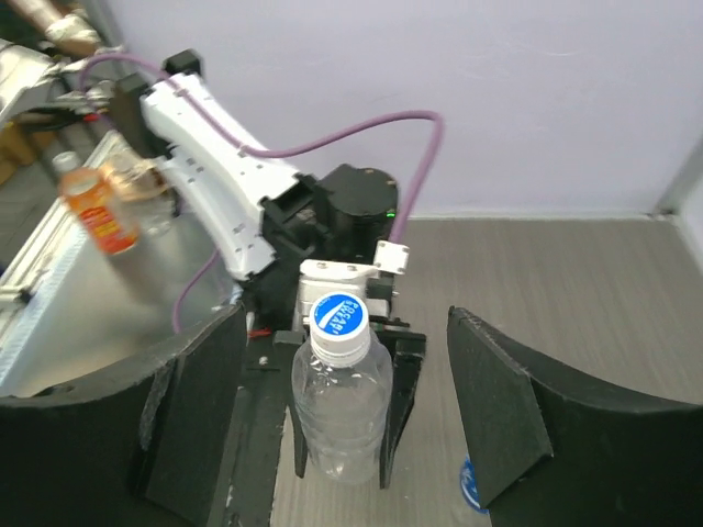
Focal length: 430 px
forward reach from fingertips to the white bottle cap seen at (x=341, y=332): 2.5 cm
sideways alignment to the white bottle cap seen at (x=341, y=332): 0.3 cm to the left
